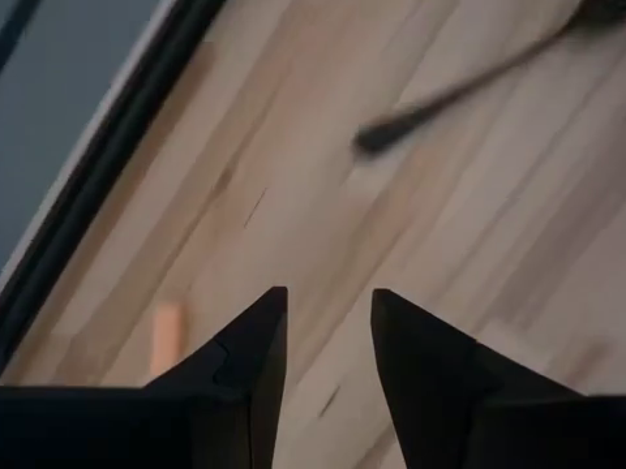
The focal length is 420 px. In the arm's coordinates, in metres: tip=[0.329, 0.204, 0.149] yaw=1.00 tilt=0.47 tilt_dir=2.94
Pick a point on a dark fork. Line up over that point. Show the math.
Dark fork: at (466, 84)
Spot straight below the gripper: (362, 291)
Error right in the picture ≈ 0.065 m
Error up in the picture ≈ 0.125 m
Picture right, in the arm's axes = (cos(yaw), sin(yaw)) = (cos(1.00), sin(1.00)) = (0.540, 0.841)
Picture up, in the arm's axes = (-sin(yaw), cos(yaw)) = (-0.841, 0.540)
Move = error right × picture right + error up × picture up = 0.065 × (0.540, 0.841) + 0.125 × (-0.841, 0.540) = (-0.070, 0.122) m
New position = tip + move = (0.329, 0.204) + (-0.070, 0.122) = (0.259, 0.326) m
Distance to move = √((-0.070)² + 0.122²) = 0.141 m
Lined up before moving (within 0.02 m)? 0.141 ≥ 0.02, so no
